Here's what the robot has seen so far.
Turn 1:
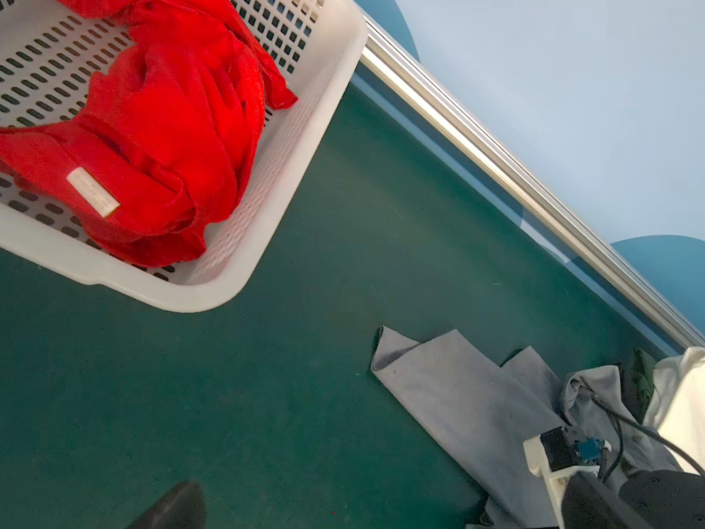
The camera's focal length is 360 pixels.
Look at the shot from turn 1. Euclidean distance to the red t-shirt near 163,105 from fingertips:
0.229 metres.
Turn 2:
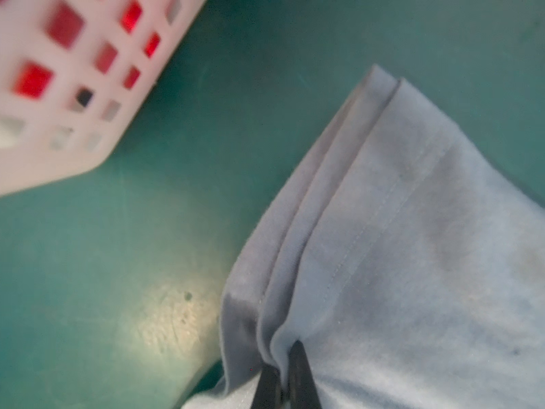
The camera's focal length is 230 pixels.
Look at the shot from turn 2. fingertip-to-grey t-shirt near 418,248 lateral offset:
0.054 metres to the right.
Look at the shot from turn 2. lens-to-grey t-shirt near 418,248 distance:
0.090 metres.
